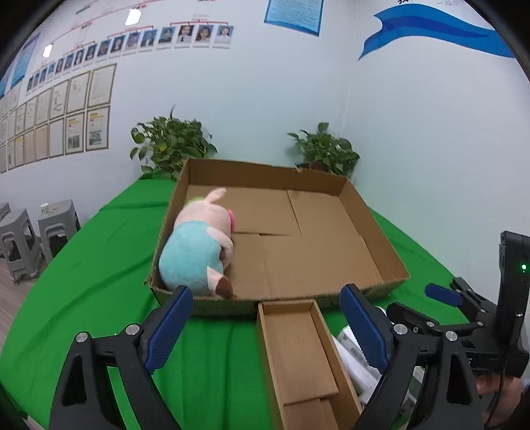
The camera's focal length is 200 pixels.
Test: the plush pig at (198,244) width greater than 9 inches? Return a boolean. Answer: false
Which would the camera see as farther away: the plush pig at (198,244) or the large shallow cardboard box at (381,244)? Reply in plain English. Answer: The large shallow cardboard box lies farther out.
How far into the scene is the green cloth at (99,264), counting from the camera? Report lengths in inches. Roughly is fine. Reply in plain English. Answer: 12 inches from the camera.
